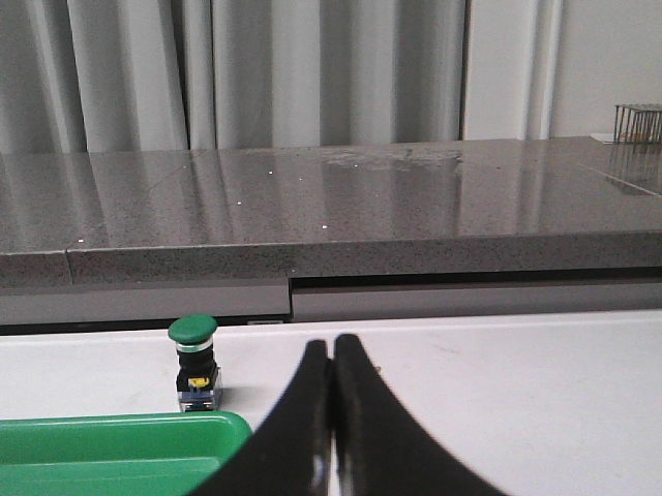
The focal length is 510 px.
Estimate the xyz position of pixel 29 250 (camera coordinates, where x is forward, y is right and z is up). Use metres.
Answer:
(0.531, -0.308, -0.015)

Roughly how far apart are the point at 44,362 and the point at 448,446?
1.292 feet

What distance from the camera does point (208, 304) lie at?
562 mm

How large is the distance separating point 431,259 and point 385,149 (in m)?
0.550

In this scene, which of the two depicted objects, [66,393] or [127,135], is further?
[127,135]

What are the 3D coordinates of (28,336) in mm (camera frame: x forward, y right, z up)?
(558, -325, -109)

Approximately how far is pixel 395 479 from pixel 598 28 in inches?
46.86

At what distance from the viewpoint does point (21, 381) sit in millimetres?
480

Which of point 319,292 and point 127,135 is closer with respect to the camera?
point 319,292

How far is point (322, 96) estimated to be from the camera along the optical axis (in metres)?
1.090

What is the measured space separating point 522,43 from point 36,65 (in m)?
1.010

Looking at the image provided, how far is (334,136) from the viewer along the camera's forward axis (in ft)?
3.755

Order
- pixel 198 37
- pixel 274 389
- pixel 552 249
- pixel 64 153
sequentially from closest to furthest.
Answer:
pixel 274 389
pixel 552 249
pixel 198 37
pixel 64 153

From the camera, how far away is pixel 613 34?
1.032 m

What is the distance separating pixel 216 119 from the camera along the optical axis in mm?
1106

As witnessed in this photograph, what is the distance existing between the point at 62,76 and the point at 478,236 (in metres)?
0.950

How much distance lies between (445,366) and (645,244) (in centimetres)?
25.3

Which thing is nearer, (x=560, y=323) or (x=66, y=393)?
(x=66, y=393)

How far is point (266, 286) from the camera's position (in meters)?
0.557

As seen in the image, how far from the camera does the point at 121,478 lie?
0.366 meters

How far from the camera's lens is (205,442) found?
38.1 cm

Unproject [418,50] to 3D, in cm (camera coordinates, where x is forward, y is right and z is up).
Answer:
(108.0, 19.1, 39.2)

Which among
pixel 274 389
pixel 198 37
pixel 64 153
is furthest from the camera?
pixel 64 153
